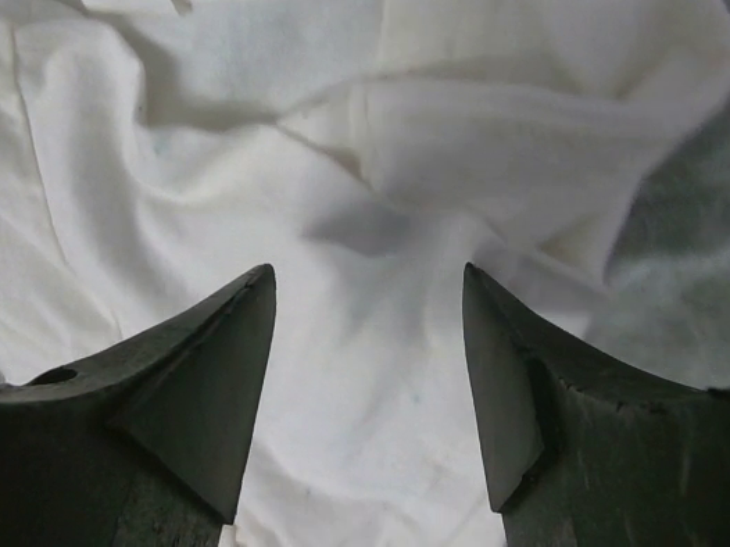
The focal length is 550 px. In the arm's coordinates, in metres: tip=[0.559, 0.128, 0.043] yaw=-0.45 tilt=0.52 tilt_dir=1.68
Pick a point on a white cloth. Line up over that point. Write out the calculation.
White cloth: at (410, 117)
Where the gripper would land: (385, 249)
Offset right in the picture ≈ 0.009 m
Offset up in the picture ≈ 0.042 m
Picture right, in the arm's axes = (cos(yaw), sin(yaw)) = (cos(-0.45), sin(-0.45)) = (0.900, -0.435)
Picture up, in the arm's axes = (-sin(yaw), cos(yaw)) = (0.435, 0.900)
Move = offset right · picture right + offset up · picture up = 0.009 · (0.900, -0.435) + 0.042 · (0.435, 0.900) = (0.026, 0.034) m
New position = tip + move = (0.559, 0.128) + (0.026, 0.034) = (0.585, 0.162) m
Distance to move = √(0.026² + 0.034²) = 0.043 m
Already lined up (within 0.02 m)? 0.043 ≥ 0.02, so no
